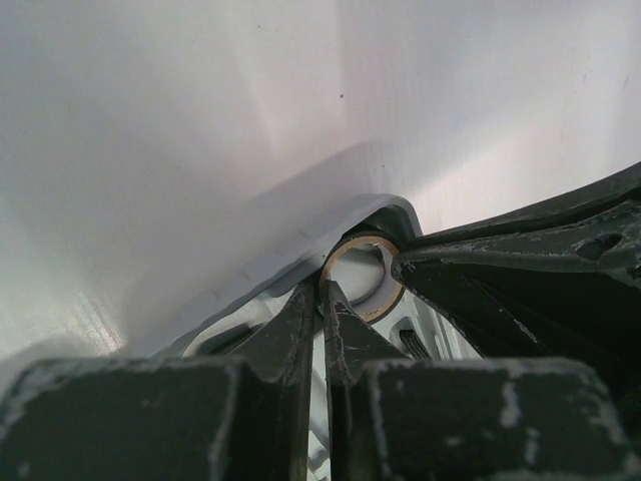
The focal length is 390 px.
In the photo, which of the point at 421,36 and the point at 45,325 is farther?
the point at 421,36

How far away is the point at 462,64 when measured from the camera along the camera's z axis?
173 mm

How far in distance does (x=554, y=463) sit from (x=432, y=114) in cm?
16.4

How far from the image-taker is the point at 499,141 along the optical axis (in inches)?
7.87

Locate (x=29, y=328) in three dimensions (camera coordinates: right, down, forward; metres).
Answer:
(-0.091, 0.027, 0.119)

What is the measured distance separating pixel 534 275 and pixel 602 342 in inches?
0.92

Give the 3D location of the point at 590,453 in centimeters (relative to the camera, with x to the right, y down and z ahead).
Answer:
(2.0, 1.6, 2.9)

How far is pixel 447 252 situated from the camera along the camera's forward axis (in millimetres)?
129

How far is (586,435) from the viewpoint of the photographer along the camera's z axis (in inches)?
1.19

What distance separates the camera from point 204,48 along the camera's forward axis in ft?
0.394

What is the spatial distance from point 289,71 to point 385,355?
0.103 m

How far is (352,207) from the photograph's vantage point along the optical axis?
0.153 meters

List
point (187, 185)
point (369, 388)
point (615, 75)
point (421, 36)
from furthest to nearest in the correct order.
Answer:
point (615, 75) > point (421, 36) > point (187, 185) > point (369, 388)

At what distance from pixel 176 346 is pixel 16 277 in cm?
5.0

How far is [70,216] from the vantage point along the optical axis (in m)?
0.116

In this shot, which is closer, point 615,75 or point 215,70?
point 215,70

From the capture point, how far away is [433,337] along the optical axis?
0.194m

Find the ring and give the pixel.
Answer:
[363,277]
